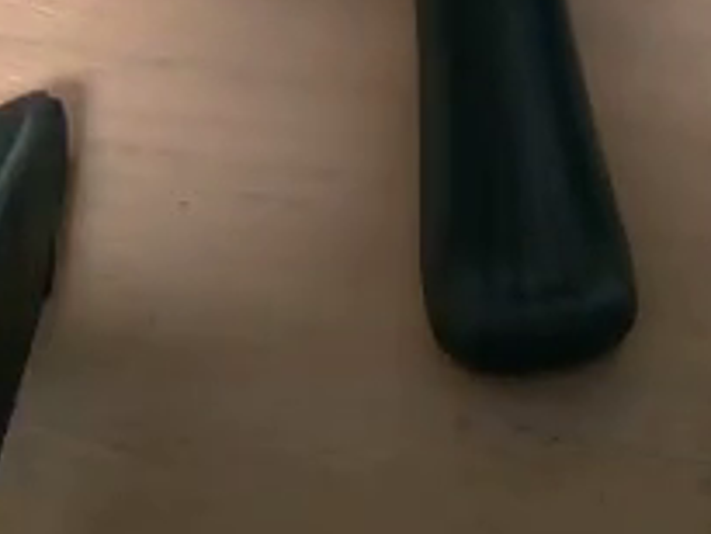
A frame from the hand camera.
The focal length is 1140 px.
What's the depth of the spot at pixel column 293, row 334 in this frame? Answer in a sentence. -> From where the picture was taken, the spot at pixel column 293, row 334 is about 0.132 m away.
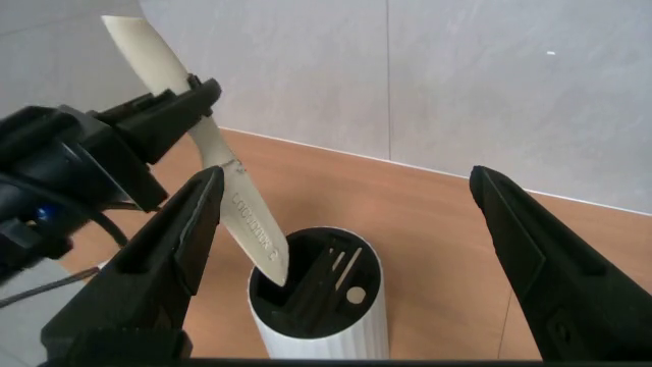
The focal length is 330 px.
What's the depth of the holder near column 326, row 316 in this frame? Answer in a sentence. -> From where the picture was taken, the holder near column 326, row 316 is about 0.331 m away.
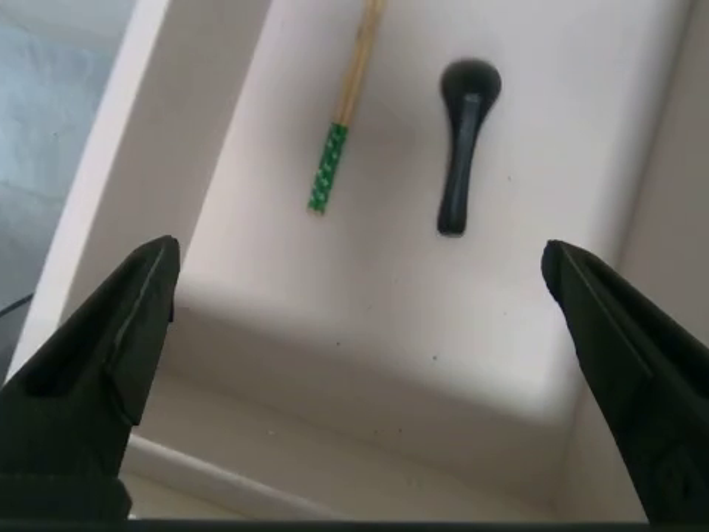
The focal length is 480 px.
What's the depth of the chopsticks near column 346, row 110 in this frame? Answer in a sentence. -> From where the picture was taken, the chopsticks near column 346, row 110 is about 0.396 m away.
